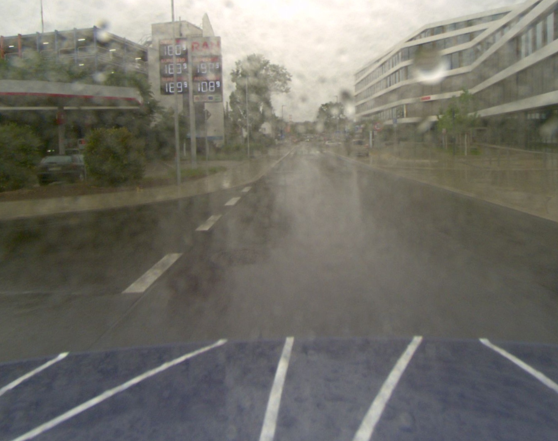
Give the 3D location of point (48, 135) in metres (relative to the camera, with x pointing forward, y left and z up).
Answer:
(39.60, 24.22, 8.94)

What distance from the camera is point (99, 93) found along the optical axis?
23168 mm

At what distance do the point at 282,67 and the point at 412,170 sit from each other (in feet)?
183

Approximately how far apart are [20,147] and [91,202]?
366cm

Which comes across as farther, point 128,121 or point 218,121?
point 218,121

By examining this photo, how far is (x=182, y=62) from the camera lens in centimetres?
1974

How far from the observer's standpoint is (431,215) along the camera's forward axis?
8.33 metres

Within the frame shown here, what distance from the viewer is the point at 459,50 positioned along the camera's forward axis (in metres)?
64.0

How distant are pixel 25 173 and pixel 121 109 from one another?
20124 mm

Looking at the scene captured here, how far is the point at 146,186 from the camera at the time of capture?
15.6 m

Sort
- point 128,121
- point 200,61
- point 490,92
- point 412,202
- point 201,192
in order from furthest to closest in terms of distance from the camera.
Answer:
point 490,92, point 128,121, point 200,61, point 201,192, point 412,202

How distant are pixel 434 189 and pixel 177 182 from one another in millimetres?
10431

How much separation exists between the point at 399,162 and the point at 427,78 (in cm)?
5693

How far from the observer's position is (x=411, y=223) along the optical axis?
7651 mm

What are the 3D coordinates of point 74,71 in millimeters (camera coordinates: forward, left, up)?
(39346, 22069, 16095)

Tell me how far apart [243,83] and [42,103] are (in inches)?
1801

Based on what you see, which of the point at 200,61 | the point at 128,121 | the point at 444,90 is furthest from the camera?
the point at 444,90

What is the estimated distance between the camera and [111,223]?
47.7ft

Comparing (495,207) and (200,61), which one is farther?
(200,61)

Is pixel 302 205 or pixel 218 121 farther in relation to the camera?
pixel 218 121

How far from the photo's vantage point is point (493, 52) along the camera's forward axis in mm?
48065

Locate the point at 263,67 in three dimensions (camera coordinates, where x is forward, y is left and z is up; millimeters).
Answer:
(66362, 2768, 28237)

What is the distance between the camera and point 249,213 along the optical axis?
968 centimetres
